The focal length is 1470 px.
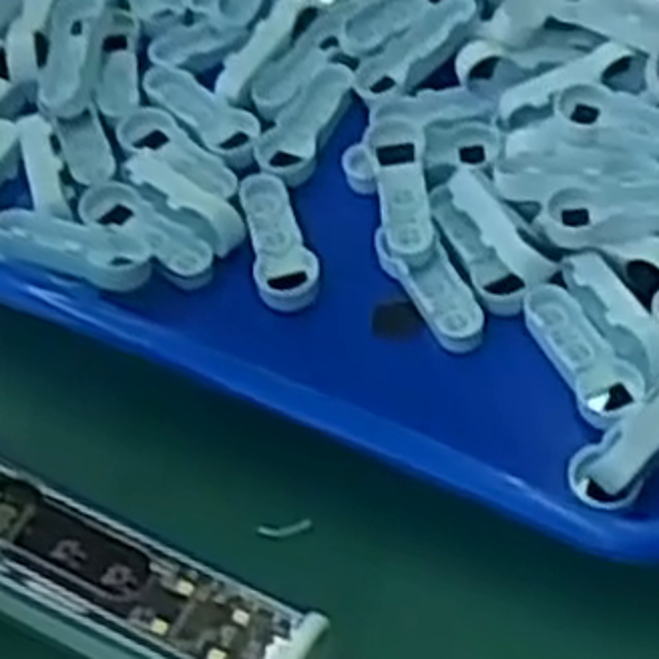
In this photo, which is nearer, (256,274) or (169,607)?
(169,607)

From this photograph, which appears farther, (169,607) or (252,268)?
(252,268)

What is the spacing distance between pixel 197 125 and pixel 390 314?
3.76 inches

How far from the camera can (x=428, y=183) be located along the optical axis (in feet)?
1.494

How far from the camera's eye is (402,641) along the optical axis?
38.6 cm

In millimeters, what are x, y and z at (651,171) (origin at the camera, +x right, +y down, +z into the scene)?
(98, -48, 442)

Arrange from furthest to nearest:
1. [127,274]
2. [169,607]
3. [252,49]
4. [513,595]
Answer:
[252,49] > [127,274] > [513,595] > [169,607]

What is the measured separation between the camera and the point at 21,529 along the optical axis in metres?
0.365

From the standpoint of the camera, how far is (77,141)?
0.476 m

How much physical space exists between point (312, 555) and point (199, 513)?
1.38 inches

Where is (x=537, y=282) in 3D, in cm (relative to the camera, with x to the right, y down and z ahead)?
(6.2, -1.4, 43.1)

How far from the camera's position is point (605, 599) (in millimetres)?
386

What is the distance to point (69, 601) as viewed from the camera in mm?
358

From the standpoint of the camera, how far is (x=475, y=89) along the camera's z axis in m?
0.471

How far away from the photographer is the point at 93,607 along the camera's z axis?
0.357 m

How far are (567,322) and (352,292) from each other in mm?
67

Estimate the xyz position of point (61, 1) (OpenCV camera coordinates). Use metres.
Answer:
(-0.090, -0.110, 0.502)

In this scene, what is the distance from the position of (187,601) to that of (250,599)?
1.5 cm

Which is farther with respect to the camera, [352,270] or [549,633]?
[352,270]

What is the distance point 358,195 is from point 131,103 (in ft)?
0.276

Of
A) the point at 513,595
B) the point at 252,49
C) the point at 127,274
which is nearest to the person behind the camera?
the point at 513,595

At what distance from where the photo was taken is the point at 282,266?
448mm

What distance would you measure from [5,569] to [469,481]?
0.384 ft
